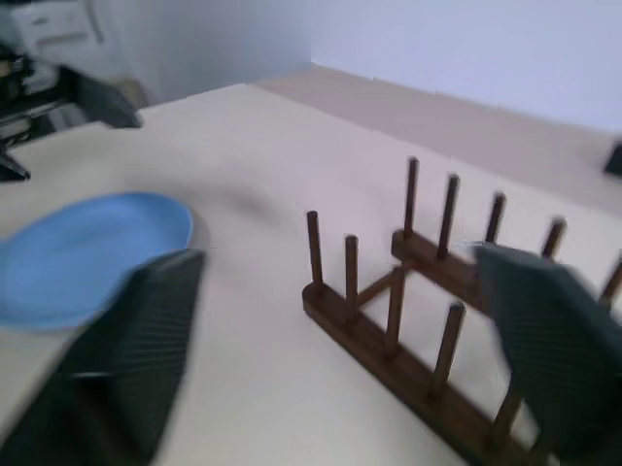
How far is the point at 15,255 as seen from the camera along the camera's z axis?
37.7 centimetres

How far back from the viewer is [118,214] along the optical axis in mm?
429

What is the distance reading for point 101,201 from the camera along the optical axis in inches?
17.02

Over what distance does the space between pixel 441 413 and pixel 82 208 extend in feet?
1.337

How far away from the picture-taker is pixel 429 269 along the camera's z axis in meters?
0.324

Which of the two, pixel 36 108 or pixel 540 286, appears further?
pixel 36 108

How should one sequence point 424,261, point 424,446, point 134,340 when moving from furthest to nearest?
point 424,261, point 424,446, point 134,340

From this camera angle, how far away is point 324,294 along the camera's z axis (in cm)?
29.6

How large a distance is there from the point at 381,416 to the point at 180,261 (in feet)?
0.663

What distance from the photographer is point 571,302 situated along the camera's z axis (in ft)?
0.223

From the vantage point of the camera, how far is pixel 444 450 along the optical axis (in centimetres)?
22.0

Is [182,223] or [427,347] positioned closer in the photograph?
[427,347]

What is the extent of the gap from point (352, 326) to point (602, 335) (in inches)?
8.58

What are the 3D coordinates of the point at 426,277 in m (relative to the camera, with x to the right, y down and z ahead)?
(0.103, 0.038, 0.328)

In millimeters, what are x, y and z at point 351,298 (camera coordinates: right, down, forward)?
(31, 45, 265)

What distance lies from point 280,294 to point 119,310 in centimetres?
26.4

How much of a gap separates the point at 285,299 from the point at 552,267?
0.852 ft

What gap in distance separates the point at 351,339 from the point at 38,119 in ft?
0.915

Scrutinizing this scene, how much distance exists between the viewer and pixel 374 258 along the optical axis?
1.178 ft

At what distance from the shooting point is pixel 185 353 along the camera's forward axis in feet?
0.282

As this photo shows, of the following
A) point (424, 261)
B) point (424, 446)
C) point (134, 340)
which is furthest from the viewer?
point (424, 261)

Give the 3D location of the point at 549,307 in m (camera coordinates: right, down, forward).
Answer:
(0.046, 0.014, 0.072)

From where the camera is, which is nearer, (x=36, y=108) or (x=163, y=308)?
(x=163, y=308)
